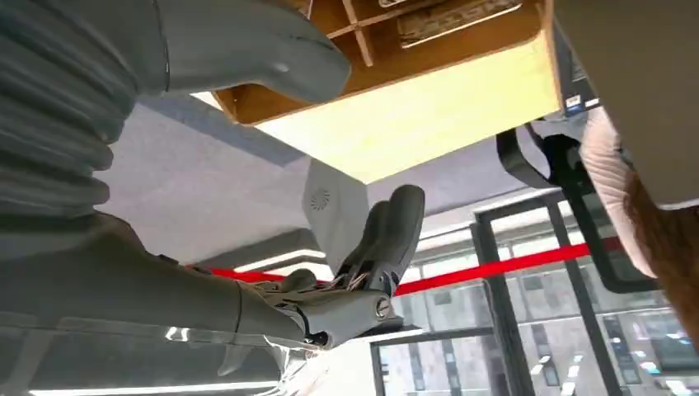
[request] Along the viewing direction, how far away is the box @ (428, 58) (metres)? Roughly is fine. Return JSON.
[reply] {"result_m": 0.2}
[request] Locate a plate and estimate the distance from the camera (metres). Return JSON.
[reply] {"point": null, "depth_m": null}
